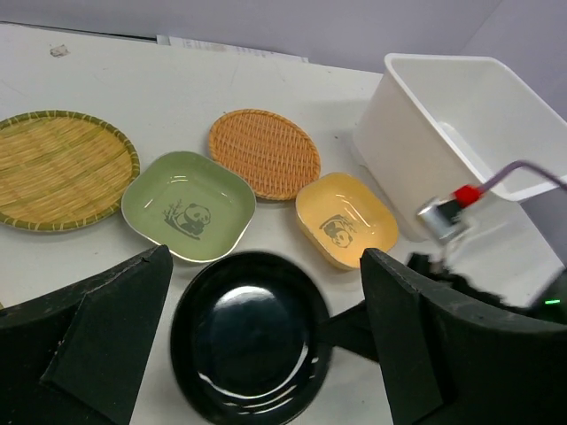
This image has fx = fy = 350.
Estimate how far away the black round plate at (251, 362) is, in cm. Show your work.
Real size: about 13.1 cm
Edges: (171, 338), (315, 338)
Size in the image = 315 - 171 = 144 px
Distance = focal length * real size / size in the image = 350 * 13.1 / 144 = 31.8 cm
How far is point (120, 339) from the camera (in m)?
0.105
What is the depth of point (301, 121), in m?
0.629
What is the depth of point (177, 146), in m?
0.504
